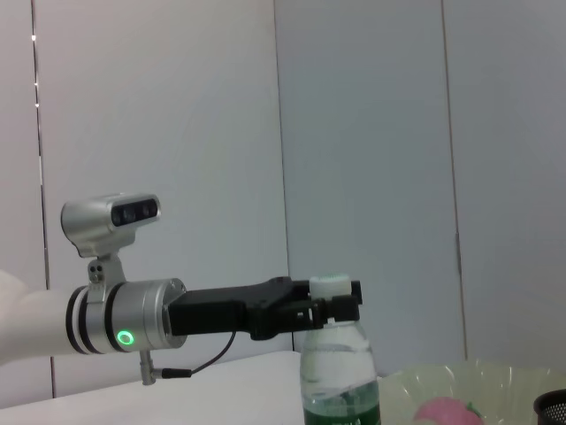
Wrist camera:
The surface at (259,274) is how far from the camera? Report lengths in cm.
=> 96.1 centimeters
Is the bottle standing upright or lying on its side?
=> Upright
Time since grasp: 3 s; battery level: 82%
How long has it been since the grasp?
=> 3 seconds
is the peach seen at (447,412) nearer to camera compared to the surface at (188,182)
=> yes
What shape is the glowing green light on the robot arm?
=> It is shaped like a ring.
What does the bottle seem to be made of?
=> Clear plastic
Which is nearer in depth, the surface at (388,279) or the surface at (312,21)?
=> the surface at (388,279)
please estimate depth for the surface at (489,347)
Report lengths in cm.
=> 62.0 centimeters
